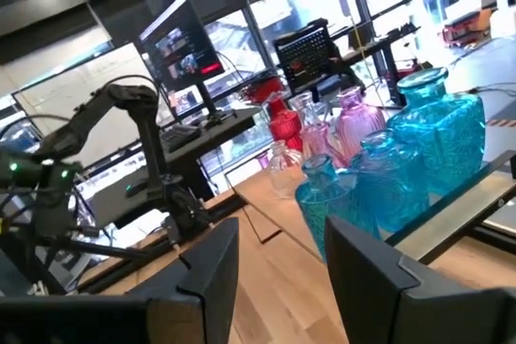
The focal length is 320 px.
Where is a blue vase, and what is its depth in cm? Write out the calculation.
Location: (326, 194)
Edge pixels: (304, 215), (355, 193)
Size in pixels = sqrt((355 - 304)^2 + (215 - 193)^2) = 56 px
True size ≈ 5.1 cm
Depth = focal length * true size / size in pixels = 320 * 5.1 / 56 = 29.1 cm
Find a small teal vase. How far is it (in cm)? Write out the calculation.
Location: (388, 164)
Edge pixels: (360, 200), (420, 155)
Size in pixels = sqrt((420 - 360)^2 + (200 - 155)^2) = 75 px
True size ≈ 6.9 cm
Depth = focal length * true size / size in pixels = 320 * 6.9 / 75 = 29.4 cm
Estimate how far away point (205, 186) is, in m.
1.27
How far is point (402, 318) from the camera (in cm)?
6.0
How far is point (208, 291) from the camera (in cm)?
6.0
